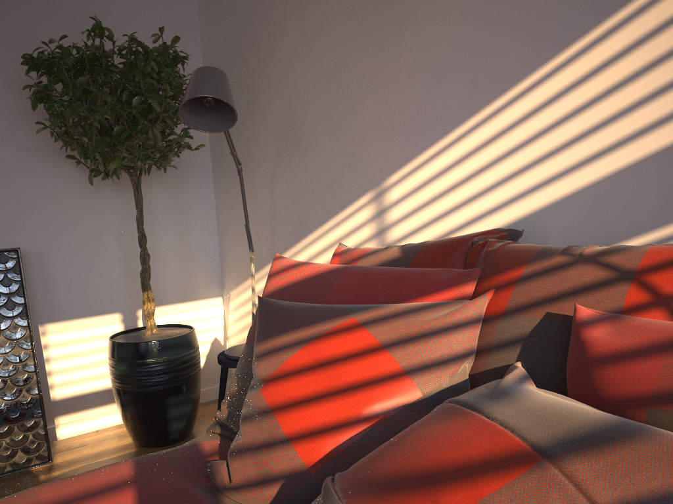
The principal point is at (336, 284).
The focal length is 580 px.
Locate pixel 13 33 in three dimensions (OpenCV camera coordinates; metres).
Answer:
(-1.54, -1.19, 2.77)

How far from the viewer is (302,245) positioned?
8.89ft

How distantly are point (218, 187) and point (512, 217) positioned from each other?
2.06 metres

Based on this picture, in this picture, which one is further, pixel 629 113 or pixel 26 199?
pixel 26 199

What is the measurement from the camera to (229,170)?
323 centimetres

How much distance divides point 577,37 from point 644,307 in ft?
2.58

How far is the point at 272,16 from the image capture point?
2667mm

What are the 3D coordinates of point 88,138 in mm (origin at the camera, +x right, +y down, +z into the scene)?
(-1070, -630, 2509)

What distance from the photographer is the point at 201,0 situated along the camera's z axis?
3.24 meters

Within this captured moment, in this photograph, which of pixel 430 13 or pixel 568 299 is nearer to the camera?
pixel 568 299

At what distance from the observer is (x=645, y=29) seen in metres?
1.37

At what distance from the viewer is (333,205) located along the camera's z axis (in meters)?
2.47

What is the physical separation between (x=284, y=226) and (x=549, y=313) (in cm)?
178

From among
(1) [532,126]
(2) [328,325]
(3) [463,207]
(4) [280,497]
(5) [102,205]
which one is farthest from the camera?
(5) [102,205]

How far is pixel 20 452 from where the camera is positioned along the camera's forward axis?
2674 mm

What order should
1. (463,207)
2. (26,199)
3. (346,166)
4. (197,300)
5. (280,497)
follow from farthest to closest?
(197,300), (26,199), (346,166), (463,207), (280,497)

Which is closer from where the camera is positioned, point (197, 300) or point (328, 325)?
point (328, 325)

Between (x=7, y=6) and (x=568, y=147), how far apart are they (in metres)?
2.66

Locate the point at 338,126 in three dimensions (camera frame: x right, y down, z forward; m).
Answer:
(0.01, -0.64, 2.37)

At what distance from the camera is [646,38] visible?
1.37 meters

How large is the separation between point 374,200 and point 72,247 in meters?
1.69

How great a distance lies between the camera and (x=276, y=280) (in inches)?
70.1

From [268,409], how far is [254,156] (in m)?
1.96
